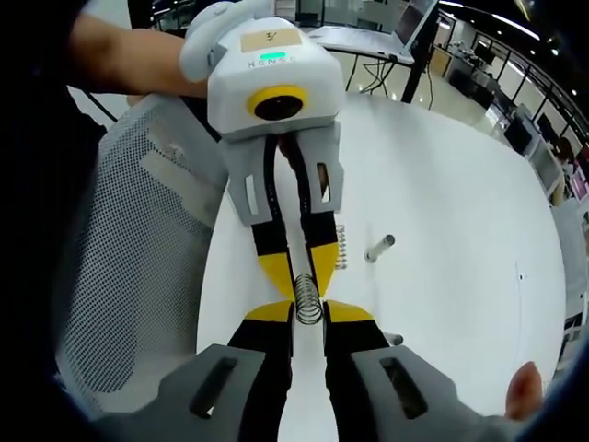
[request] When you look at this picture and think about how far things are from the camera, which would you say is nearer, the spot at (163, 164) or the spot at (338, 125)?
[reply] spot at (338, 125)
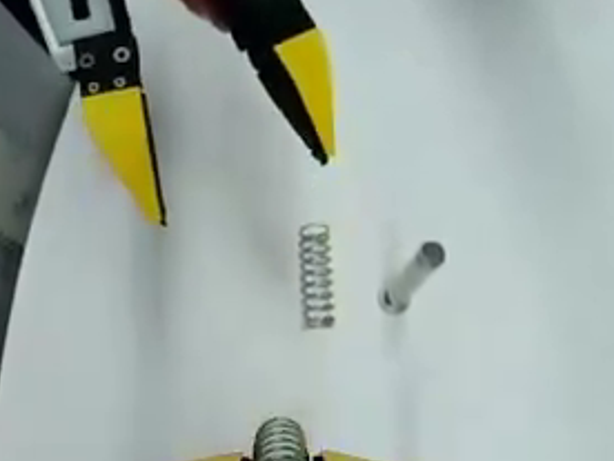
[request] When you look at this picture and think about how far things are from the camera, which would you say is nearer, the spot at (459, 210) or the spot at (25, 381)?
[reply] spot at (25, 381)
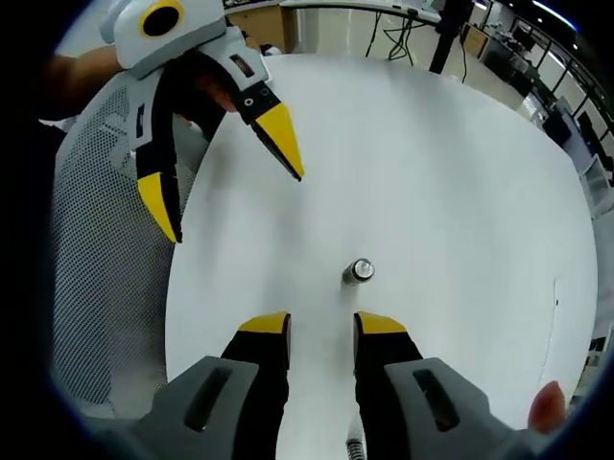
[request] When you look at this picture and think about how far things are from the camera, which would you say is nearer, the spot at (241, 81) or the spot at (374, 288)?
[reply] spot at (241, 81)
